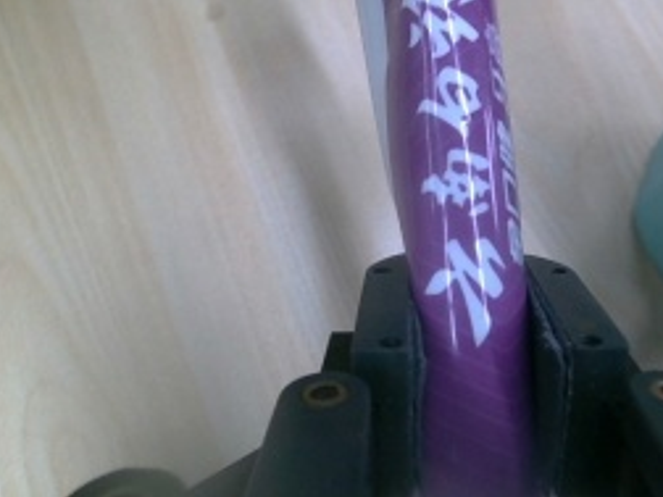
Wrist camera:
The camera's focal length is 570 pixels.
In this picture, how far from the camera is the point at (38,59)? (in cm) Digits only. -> 19.5
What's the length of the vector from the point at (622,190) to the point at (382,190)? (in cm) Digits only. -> 8.0
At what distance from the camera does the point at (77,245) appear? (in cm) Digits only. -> 17.5
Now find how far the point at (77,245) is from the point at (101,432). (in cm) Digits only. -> 5.3
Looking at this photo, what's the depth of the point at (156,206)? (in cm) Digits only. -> 17.9
